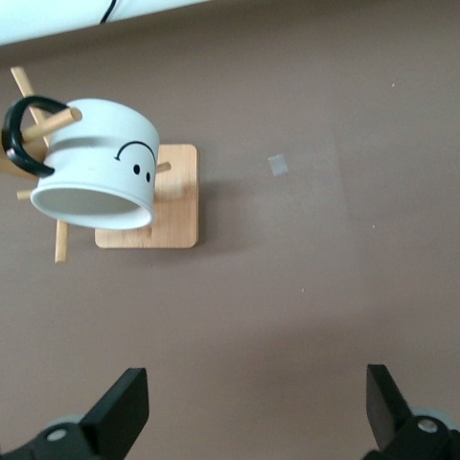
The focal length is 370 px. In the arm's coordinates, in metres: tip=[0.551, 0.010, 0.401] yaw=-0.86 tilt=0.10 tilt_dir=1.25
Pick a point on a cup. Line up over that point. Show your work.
Cup: pixel (98, 172)
Going straight down, the gripper lands at: (290, 273)
Error right in the picture ≈ -0.138 m
Error up in the picture ≈ 0.113 m
Picture right, in the arm's axes = (cos(yaw), sin(yaw)) = (cos(-0.86), sin(-0.86)) = (0.652, -0.758)
Picture up, in the arm's axes = (-sin(yaw), cos(yaw)) = (0.758, 0.652)
Move = error right · picture right + error up · picture up = -0.138 · (0.652, -0.758) + 0.113 · (0.758, 0.652) = (-0.004, 0.178) m
Target = tip + move = (0.551, 0.010) + (-0.004, 0.178) = (0.547, 0.188) m
Distance to move = √((-0.004)² + 0.178²) = 0.178 m
Already lined up (within 0.02 m)? 0.178 ≥ 0.02, so no
